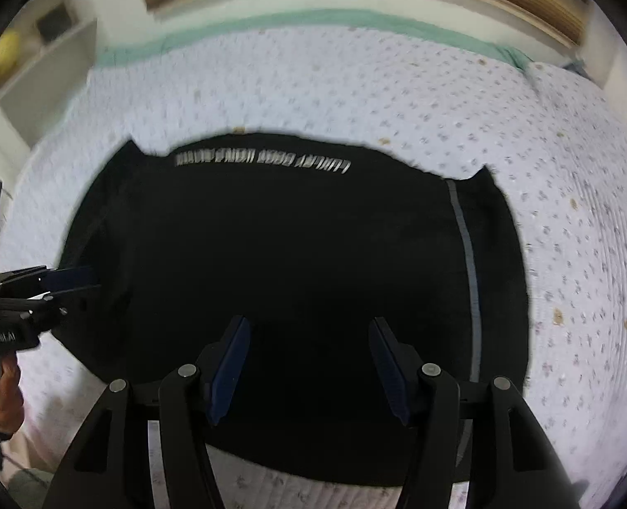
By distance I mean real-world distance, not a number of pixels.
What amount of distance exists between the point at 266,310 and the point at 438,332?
0.122 metres

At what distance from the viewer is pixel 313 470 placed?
4.86 inches

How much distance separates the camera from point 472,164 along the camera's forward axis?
0.282 meters

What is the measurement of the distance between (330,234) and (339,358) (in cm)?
9.0

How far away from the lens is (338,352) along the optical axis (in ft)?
0.504

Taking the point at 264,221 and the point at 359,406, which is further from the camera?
the point at 264,221

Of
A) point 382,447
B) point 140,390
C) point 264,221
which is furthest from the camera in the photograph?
point 264,221

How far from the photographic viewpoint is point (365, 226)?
196 millimetres

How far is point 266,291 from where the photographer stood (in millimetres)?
167

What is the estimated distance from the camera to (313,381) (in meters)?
0.145

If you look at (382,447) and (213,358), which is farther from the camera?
(382,447)

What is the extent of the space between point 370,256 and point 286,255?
0.202 ft

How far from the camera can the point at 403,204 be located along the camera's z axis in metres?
0.212

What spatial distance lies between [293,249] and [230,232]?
0.049m

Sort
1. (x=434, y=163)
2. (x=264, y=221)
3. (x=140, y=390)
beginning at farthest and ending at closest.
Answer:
(x=434, y=163)
(x=264, y=221)
(x=140, y=390)

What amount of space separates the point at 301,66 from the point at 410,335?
49.5 centimetres

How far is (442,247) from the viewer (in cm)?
19.4

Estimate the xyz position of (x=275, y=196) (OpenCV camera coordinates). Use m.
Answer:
(-0.031, -0.047, 0.202)

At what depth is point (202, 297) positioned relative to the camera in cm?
16.2

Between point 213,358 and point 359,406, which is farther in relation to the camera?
point 359,406

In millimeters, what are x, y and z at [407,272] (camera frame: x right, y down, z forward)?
(70, 13, 181)

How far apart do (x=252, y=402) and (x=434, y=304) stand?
0.144 metres

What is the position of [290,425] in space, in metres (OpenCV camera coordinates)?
(-0.014, 0.107, 0.133)
